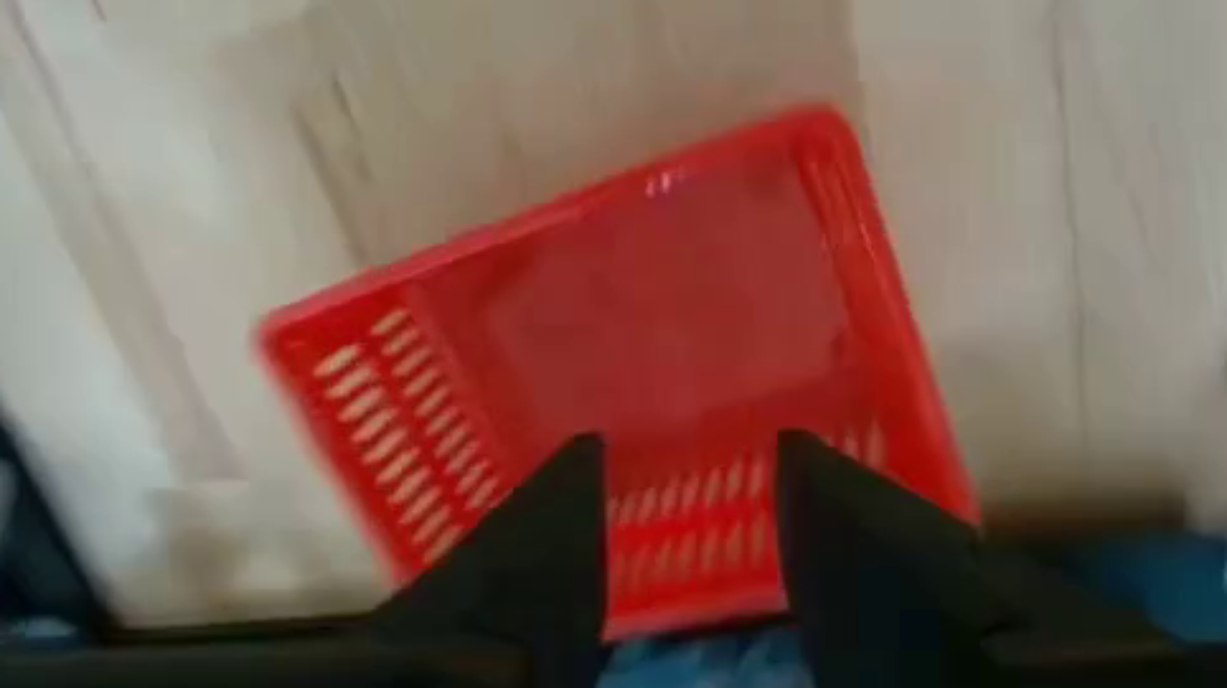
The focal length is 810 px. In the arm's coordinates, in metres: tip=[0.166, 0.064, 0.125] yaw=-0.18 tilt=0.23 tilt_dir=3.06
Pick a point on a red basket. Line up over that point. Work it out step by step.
Red basket: at (669, 313)
Spot straight below the gripper: (756, 220)
Offset right in the image: about -0.025 m
Offset up in the image: about -0.031 m
Image right, in the arm's axes = (cos(yaw), sin(yaw)) = (cos(-0.18), sin(-0.18)) = (0.984, -0.179)
Image up, in the arm's axes = (-sin(yaw), cos(yaw)) = (0.179, 0.984)
Move = offset right * image right + offset up * image up = -0.025 * (0.984, -0.179) + (-0.031) * (0.179, 0.984) = (-0.030, -0.026) m
New position = tip + move = (0.166, 0.064) + (-0.030, -0.026) = (0.136, 0.038) m
Distance to move = sqrt((-0.030)^2 + (-0.026)^2) = 0.040 m
Lined up before the move (within 0.02 m)? 0.040 >= 0.02, so no
